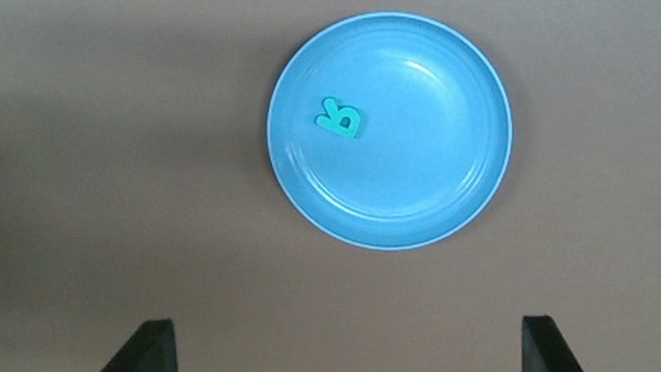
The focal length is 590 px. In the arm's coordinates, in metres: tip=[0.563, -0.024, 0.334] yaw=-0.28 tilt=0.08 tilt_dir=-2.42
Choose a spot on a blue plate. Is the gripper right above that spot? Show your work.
Blue plate: pixel (391, 110)
Where the gripper would land: (388, 111)
Gap right in the picture ≈ 0.003 m
Gap up in the picture ≈ 0.001 m
Picture right, in the arm's axes = (cos(yaw), sin(yaw)) = (cos(-0.28), sin(-0.28)) = (0.961, -0.276)
Picture up, in the arm's axes = (-sin(yaw), cos(yaw)) = (0.276, 0.961)
Move = gap right * picture right + gap up * picture up = 0.003 * (0.961, -0.276) + 0.001 * (0.276, 0.961) = (0.003, 0.000) m
Goal = tip + move = (0.563, -0.024) + (0.003, 0.000) = (0.566, -0.024) m
Length of the move = sqrt(0.003^2 + 0.000^2) = 0.003 m
Lined up (within 0.02 m)? 0.003 < 0.02, so yes
